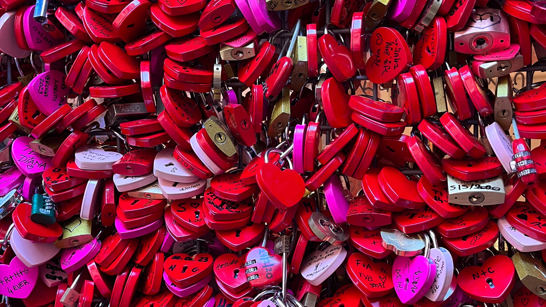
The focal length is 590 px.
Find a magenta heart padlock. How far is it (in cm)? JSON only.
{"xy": [49, 91], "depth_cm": 49.2}
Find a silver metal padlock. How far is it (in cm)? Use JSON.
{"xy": [476, 191], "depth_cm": 41.4}
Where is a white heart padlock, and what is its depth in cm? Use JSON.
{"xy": [440, 271], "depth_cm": 42.0}
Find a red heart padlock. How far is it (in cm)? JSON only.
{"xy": [488, 279], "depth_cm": 43.4}
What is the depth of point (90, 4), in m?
0.465
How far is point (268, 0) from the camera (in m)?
0.424
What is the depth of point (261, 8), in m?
0.432
